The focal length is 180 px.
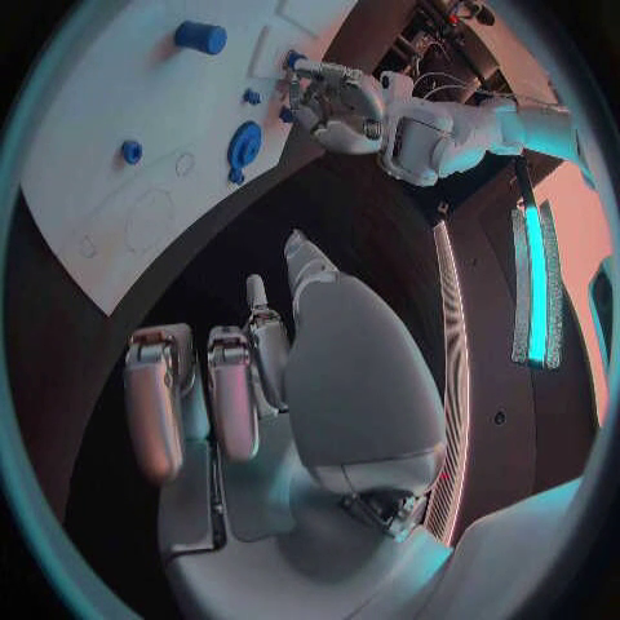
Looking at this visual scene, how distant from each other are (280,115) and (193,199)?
188 millimetres

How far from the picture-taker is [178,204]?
0.17 meters

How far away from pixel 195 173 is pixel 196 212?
63 mm

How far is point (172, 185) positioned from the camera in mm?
143

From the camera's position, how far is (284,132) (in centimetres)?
28.4

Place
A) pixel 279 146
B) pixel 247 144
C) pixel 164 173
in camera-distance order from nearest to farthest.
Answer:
pixel 164 173
pixel 247 144
pixel 279 146

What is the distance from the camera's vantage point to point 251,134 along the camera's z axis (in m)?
0.19

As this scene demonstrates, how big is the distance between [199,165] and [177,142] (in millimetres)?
53

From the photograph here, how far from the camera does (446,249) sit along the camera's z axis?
181.1cm

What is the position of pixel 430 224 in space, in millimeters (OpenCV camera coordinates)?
(1949, -1072, 2175)

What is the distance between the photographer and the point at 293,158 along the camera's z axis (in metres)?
0.44

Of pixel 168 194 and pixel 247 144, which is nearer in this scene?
pixel 168 194

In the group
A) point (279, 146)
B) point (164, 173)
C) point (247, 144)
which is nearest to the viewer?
point (164, 173)

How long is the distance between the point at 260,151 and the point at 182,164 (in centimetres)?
17.2

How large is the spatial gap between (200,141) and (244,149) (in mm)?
74

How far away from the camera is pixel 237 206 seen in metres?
0.35

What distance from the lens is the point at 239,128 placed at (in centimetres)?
17.8

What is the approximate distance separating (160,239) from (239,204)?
0.716 feet

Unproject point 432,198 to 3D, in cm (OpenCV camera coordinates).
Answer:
(193.1, -136.8, 203.5)

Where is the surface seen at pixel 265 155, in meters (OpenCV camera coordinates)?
(-0.080, -0.247, 0.292)

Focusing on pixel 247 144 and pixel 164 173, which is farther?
pixel 247 144

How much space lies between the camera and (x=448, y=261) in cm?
170.0

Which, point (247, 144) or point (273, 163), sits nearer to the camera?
point (247, 144)
